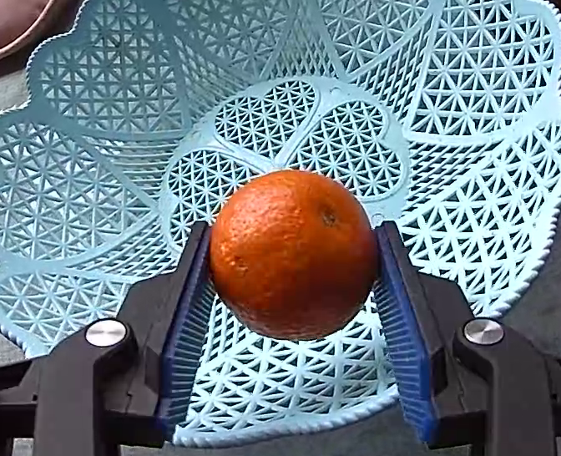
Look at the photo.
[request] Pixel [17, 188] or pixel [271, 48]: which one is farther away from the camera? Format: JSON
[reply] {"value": "pixel [271, 48]"}
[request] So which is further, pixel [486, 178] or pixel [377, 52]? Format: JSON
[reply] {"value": "pixel [377, 52]"}
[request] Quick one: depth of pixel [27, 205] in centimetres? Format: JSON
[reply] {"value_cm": 18.5}
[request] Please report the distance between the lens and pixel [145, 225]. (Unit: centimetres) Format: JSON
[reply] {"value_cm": 21.0}
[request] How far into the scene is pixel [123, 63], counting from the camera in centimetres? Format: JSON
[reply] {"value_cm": 22.5}
